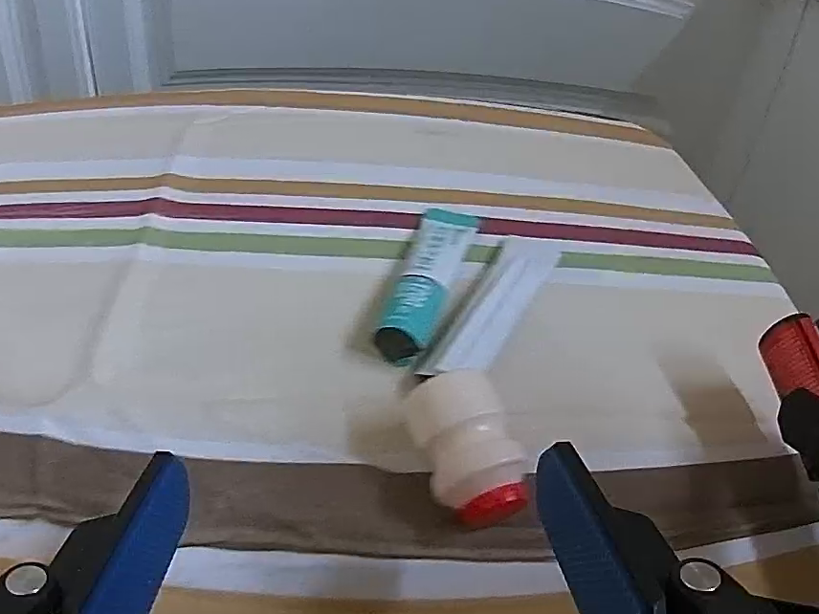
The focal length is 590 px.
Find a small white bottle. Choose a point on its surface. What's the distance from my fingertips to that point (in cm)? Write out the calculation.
Where the fingertips would meet: at (360, 462), depth ≈ 13.1 cm
Small white bottle: at (456, 421), depth ≈ 14.7 cm
Ahead = object depth - fingertip depth = 14.7 - 13.1 = 1.6 cm
Right of the fingertips ≈ 2.5 cm
Down from the fingertips ≈ -0.6 cm
Total distance = √(ahead² + right² + down²) = √(1.6² + 2.5² + (-0.6)²) = 3.0 cm
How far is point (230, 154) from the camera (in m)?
0.273
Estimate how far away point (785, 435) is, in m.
0.146
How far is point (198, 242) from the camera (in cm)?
22.5
